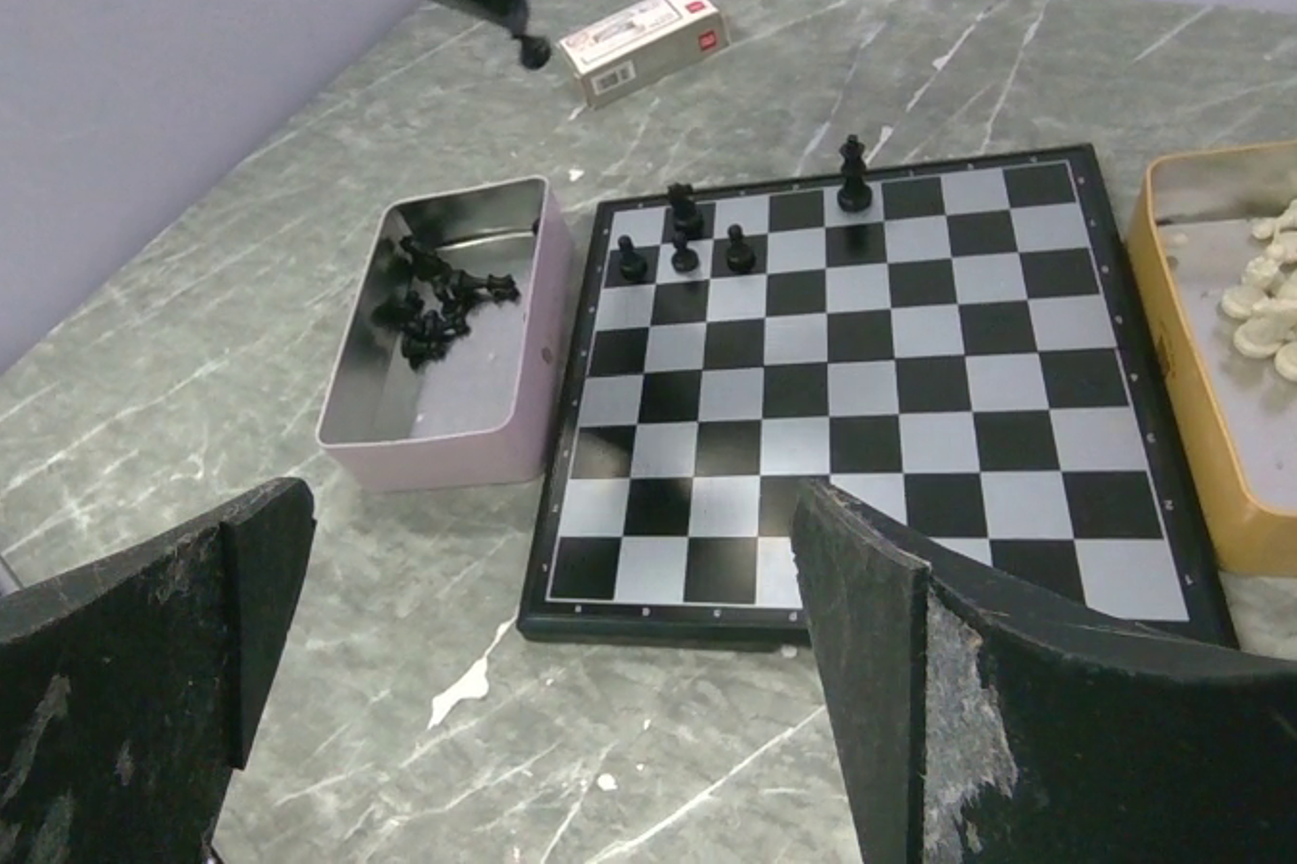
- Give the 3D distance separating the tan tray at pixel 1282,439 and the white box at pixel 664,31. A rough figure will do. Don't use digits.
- Forty-four centimetres.
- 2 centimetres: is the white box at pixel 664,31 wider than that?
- Yes.
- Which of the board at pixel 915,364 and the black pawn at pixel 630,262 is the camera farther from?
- The black pawn.
